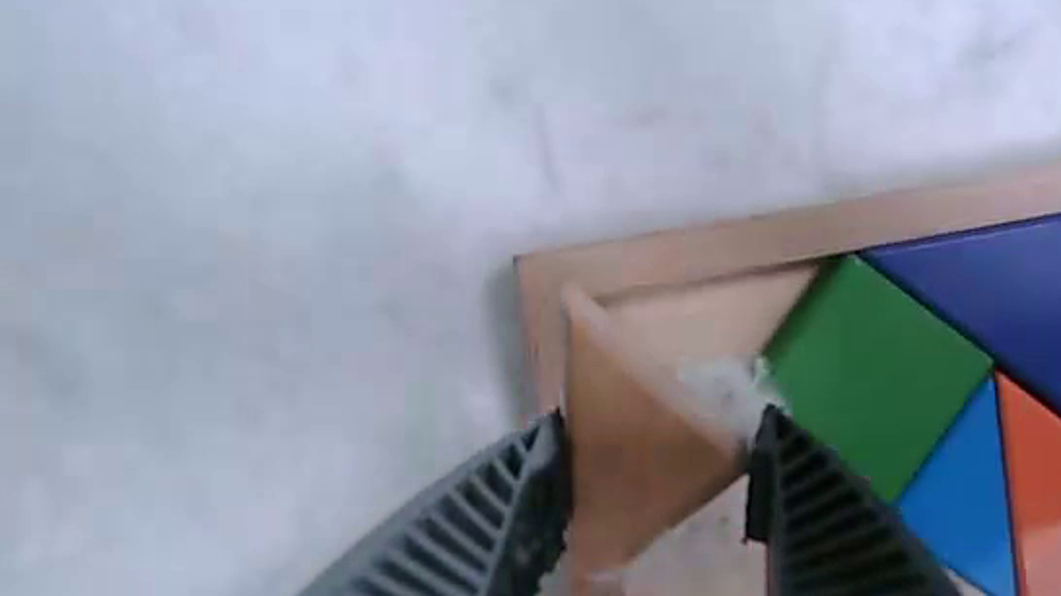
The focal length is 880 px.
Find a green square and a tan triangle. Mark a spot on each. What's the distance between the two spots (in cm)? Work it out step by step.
Green square: pixel (875, 375), depth ≈ 15.9 cm
Tan triangle: pixel (650, 459), depth ≈ 12.1 cm
Offset in the image plane ≈ 4.3 cm
Depth offset = 15.9 - 12.1 = 3.8 cm
Distance = √(offset in the image plane² + depth offset²) = √(4.3² + 3.8²) = 5.7 cm
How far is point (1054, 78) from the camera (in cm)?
16.6
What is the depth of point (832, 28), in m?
0.16
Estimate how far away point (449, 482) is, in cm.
10.7
